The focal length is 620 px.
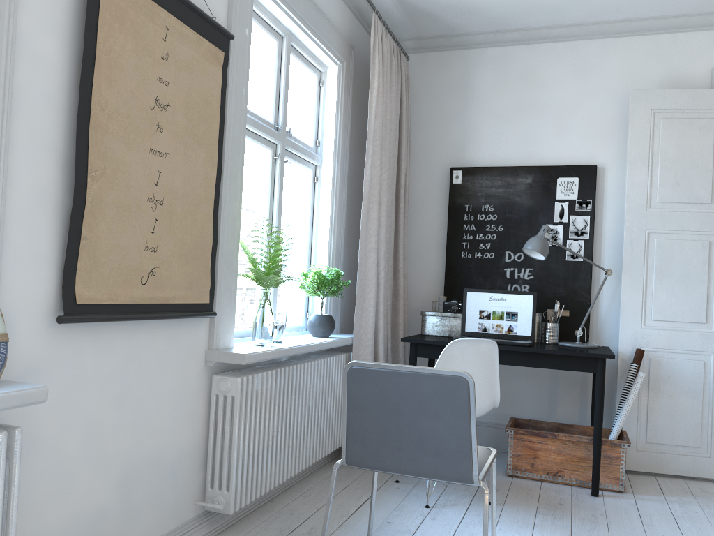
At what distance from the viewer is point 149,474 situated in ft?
7.15

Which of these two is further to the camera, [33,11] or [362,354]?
[362,354]

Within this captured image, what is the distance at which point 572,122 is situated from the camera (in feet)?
13.4

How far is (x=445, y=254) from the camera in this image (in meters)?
4.33

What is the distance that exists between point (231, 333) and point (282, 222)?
0.91m

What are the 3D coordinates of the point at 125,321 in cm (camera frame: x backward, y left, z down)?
(-203, 76, 14)

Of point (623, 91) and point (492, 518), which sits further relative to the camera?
point (623, 91)

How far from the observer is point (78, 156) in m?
1.75

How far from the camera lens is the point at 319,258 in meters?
3.67

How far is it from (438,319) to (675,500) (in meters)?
1.63

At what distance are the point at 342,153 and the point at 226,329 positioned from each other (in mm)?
1579

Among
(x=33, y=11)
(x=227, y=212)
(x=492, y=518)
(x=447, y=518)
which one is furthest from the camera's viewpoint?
(x=447, y=518)

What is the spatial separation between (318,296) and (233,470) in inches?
55.4

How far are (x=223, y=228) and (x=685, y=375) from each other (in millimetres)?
2890

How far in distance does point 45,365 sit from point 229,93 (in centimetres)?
131

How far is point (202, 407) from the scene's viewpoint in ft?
8.13

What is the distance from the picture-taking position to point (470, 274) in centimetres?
421

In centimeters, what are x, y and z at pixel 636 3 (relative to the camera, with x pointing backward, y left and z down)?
(-369, -167, -164)

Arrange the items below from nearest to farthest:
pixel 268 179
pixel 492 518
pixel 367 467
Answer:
pixel 367 467 → pixel 492 518 → pixel 268 179

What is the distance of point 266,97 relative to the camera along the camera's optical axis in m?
3.12

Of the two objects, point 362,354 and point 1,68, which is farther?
point 362,354

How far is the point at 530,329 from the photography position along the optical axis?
3753 mm

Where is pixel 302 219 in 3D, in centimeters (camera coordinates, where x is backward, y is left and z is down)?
(-360, 31, -35)
